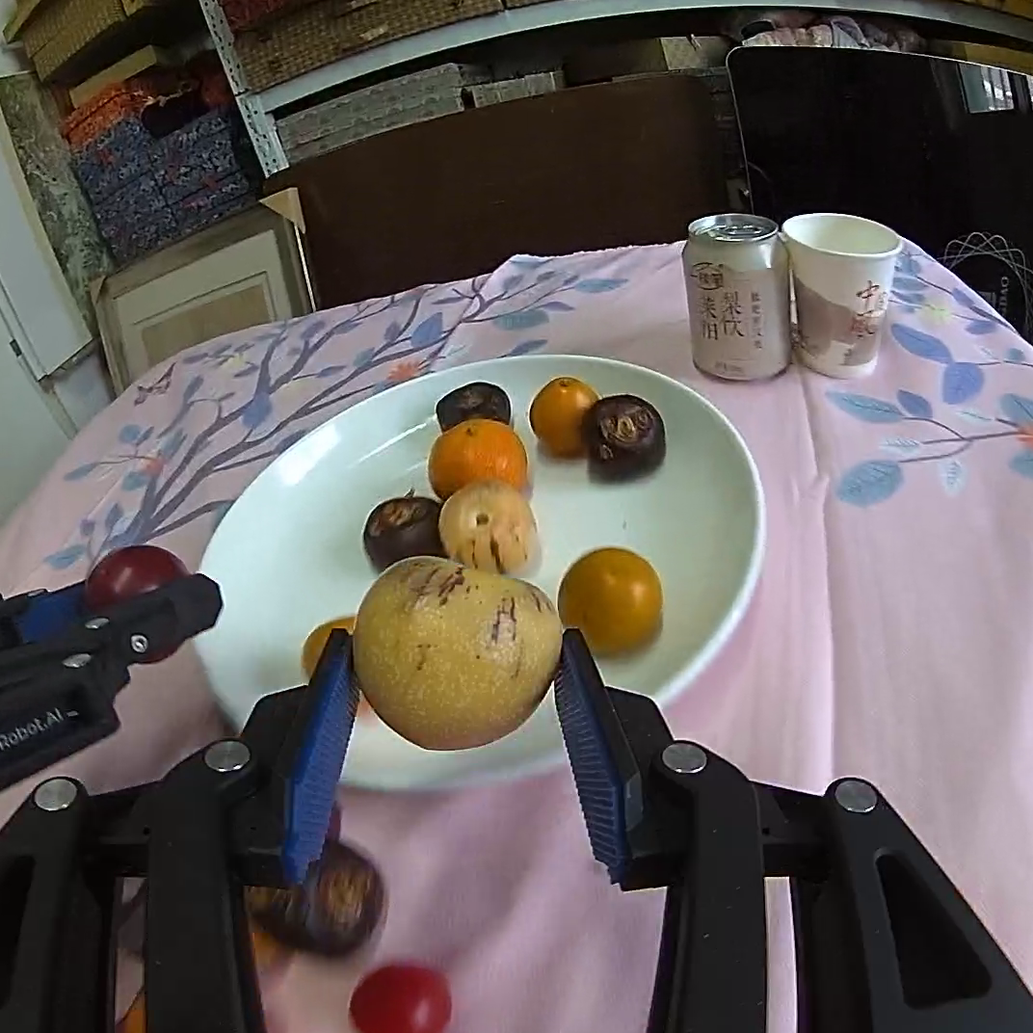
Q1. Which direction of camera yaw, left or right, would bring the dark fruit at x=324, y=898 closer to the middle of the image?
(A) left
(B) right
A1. (A)

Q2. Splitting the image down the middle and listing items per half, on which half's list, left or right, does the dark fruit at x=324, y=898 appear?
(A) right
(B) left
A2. (B)

